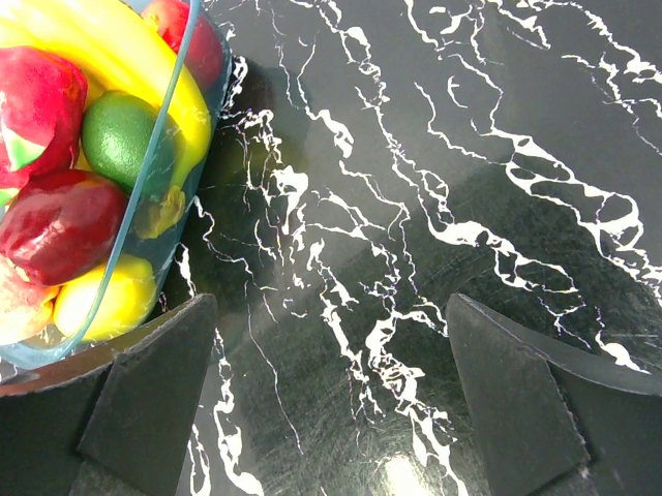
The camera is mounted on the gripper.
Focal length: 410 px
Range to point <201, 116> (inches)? Close to 13.7 inches.
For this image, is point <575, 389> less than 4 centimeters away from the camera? No
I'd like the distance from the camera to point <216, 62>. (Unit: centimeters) Looks like 35.9 centimeters.
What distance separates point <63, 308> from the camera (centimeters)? The camera is 31.2 centimeters from point <63, 308>.
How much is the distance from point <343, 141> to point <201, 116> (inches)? 5.3 inches or so.
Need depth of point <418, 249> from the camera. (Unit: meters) Its depth is about 0.255 meters.
